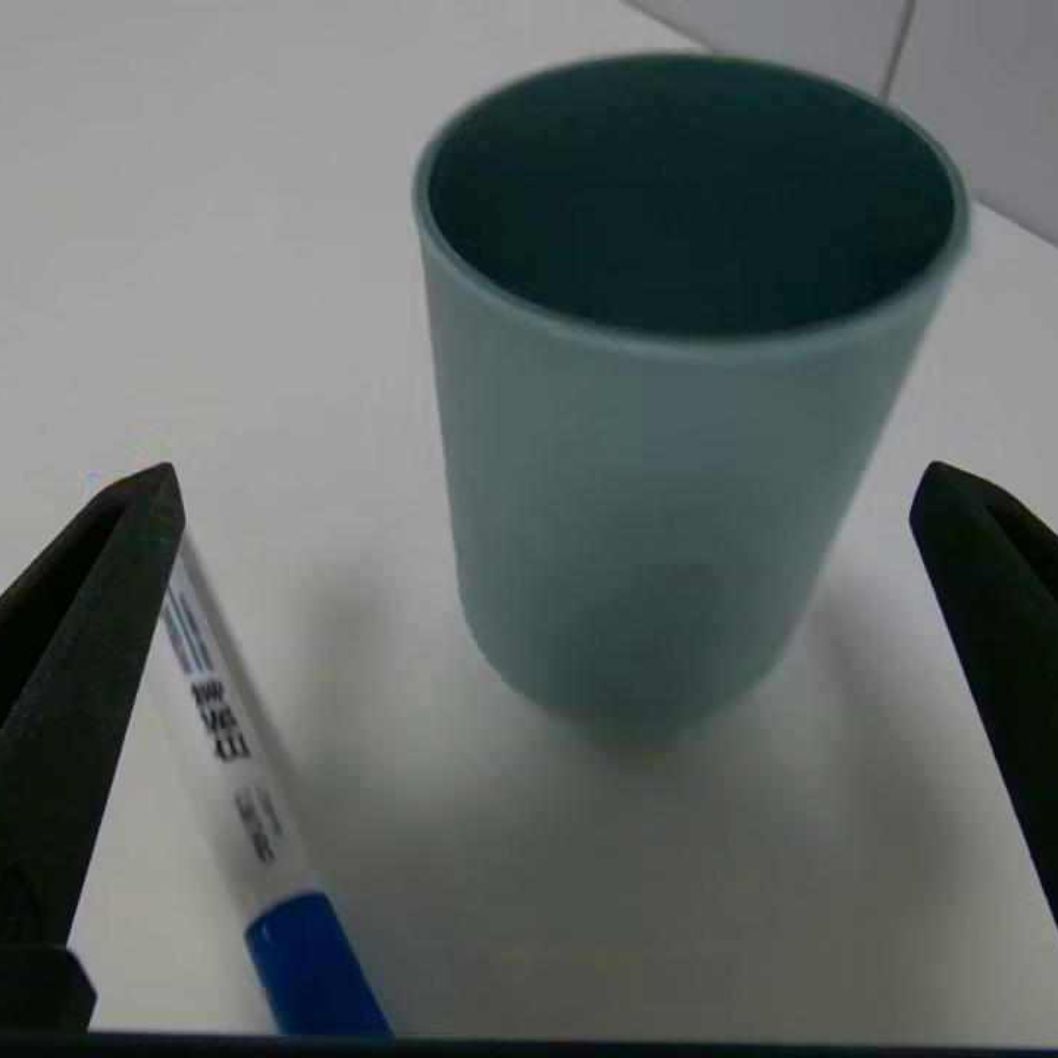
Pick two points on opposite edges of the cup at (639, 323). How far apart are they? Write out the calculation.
True span ≈ 12.2 cm
Endpoints: (488, 662), (757, 61)
Span in pixels = √((757 − 488)² + (662 − 61)²) = 658 px
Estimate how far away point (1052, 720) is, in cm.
8.8
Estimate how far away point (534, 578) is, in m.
0.166
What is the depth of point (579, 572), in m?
0.158
